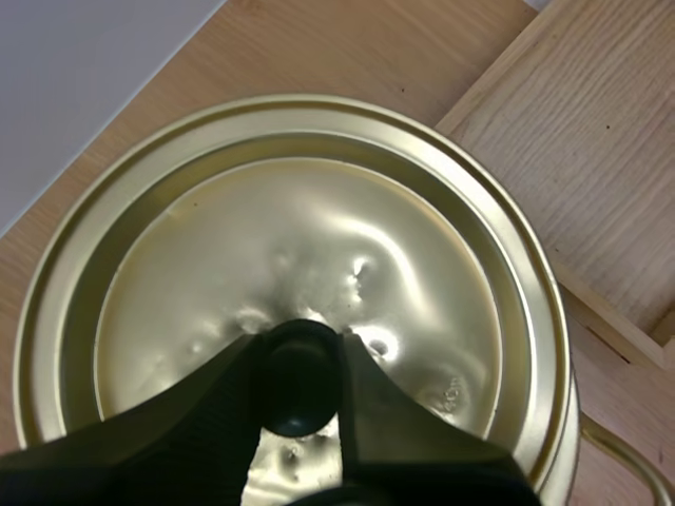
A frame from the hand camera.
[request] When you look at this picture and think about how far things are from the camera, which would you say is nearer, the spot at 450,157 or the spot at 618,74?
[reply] the spot at 450,157
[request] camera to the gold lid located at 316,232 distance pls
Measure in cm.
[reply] 13.9 cm
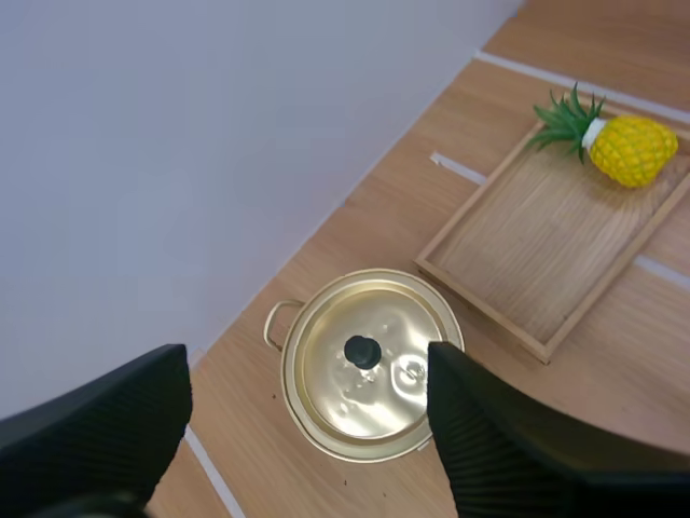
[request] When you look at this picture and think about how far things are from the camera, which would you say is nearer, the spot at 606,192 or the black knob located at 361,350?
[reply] the black knob located at 361,350
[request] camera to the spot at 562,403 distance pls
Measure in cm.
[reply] 38.4 cm
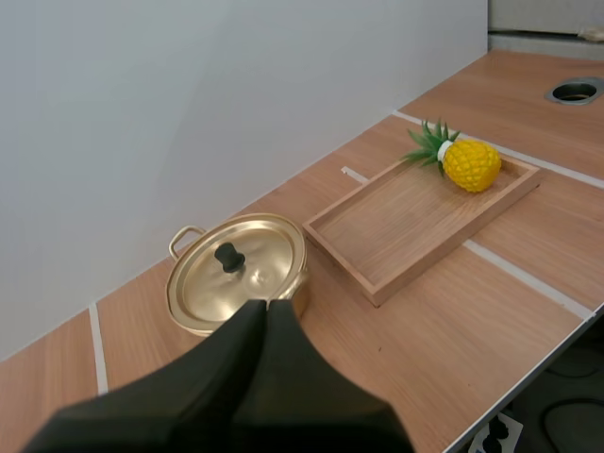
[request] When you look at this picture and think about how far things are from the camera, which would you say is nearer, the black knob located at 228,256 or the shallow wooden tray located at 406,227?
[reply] the black knob
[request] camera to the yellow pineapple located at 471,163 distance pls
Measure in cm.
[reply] 43.4 cm
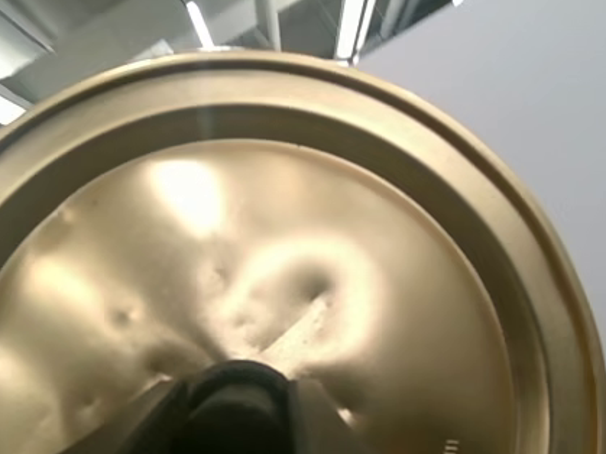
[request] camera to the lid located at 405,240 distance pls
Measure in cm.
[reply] 13.5 cm
